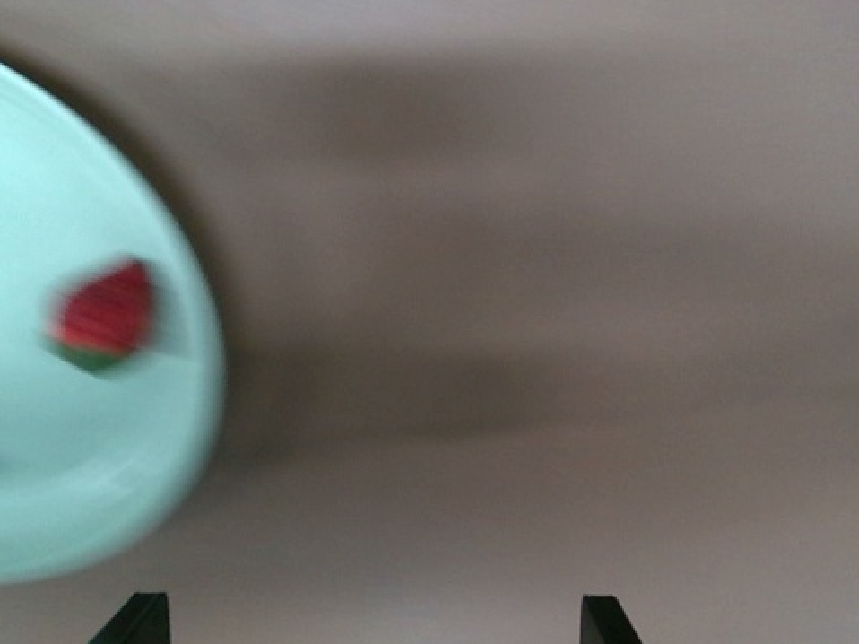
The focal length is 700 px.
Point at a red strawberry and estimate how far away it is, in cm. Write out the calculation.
Location: (103, 325)
Edges: (56, 345), (152, 297)
Size in the image = √((152 - 56)² + (345 - 297)²) = 107 px
True size ≈ 3.3 cm
Depth = focal length · true size / size in the image = 700 · 3.3 / 107 = 21.6 cm
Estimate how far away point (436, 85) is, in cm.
22.0
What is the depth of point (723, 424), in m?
0.284
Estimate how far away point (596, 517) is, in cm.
30.0
